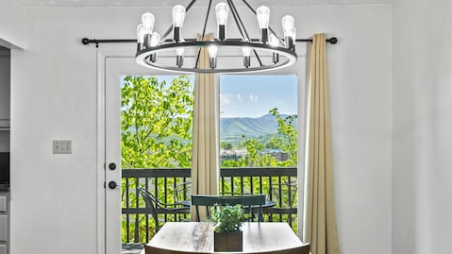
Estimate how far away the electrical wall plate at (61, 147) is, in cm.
432.0
